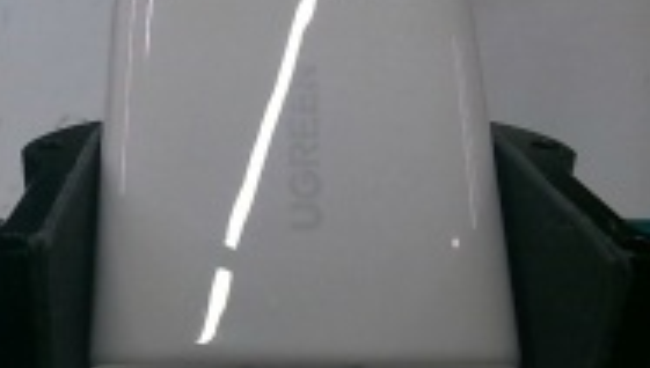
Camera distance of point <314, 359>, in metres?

0.085 m

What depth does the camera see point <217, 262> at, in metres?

0.086 m

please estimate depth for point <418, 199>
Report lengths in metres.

0.094 m

